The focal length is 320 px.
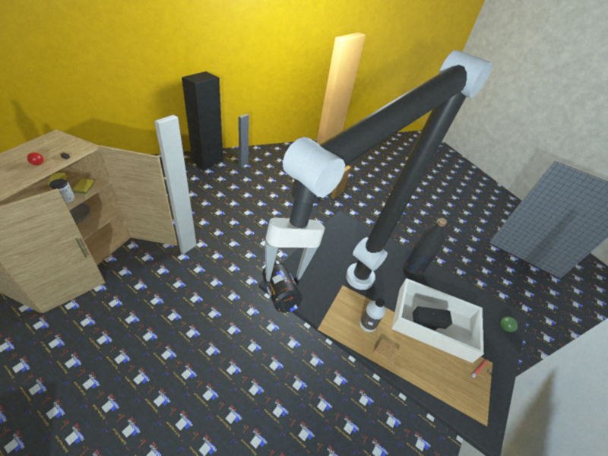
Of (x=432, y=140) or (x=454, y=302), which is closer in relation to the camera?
(x=432, y=140)

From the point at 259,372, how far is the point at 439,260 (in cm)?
170.6

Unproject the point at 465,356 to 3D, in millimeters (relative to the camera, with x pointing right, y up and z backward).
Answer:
(575, -456, -1121)

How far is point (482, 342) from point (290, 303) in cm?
78.0

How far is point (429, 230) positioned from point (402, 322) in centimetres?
36.7

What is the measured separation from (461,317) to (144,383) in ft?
5.238

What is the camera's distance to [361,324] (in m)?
1.167

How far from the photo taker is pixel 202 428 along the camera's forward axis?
1.555m

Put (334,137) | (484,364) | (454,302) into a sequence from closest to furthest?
(334,137) → (484,364) → (454,302)

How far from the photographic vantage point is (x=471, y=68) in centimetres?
78.9

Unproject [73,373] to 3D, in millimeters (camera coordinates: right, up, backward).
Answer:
(-1207, -762, -1649)

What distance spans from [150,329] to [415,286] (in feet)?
5.021

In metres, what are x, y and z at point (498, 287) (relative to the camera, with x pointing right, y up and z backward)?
(1.542, -0.472, -2.493)

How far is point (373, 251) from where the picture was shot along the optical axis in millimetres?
1173

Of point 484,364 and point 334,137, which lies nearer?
point 334,137

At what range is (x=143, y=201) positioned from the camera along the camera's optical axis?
2078 millimetres

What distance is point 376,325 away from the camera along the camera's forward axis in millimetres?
1137

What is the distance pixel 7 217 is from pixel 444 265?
277.4cm

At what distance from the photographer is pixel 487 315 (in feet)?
4.237

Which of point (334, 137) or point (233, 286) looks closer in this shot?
point (334, 137)

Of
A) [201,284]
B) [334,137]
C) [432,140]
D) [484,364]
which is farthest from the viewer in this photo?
[201,284]

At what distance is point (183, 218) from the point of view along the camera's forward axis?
2.109m

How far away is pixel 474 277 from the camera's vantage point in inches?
99.72
